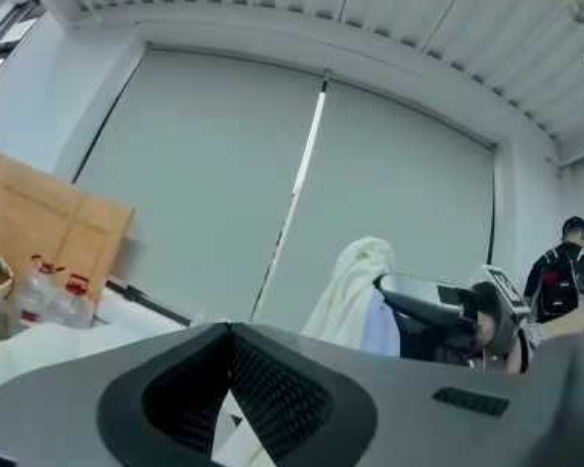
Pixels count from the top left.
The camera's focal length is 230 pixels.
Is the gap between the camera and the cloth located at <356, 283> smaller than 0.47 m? yes
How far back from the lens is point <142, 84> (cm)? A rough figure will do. Point <142, 84> appears at a camera distance of 158 cm.
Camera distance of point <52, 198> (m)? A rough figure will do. The distance between the lens and point <52, 198> is 1.06 m.
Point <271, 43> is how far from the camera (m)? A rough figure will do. Measured from the camera, point <271, 43> is 1.66 m away.
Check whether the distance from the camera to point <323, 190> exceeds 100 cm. yes
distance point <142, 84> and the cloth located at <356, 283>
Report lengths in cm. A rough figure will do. Going straight from point <142, 84> to the cloth located at <356, 283> covers 245 cm.
